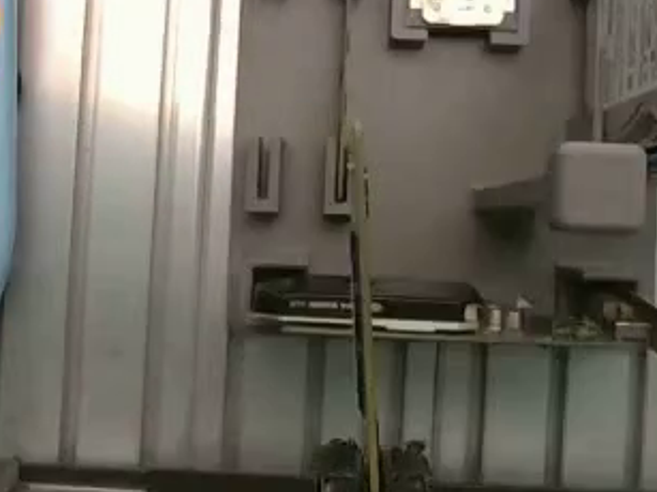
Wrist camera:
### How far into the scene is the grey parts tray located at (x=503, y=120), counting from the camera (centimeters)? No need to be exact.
41 cm

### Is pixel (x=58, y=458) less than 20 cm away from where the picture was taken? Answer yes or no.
no

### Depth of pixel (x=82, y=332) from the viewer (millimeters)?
411 mm

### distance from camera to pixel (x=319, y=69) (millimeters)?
405 mm

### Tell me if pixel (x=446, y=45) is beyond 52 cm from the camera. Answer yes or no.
no

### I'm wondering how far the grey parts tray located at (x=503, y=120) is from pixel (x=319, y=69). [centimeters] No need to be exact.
9 cm

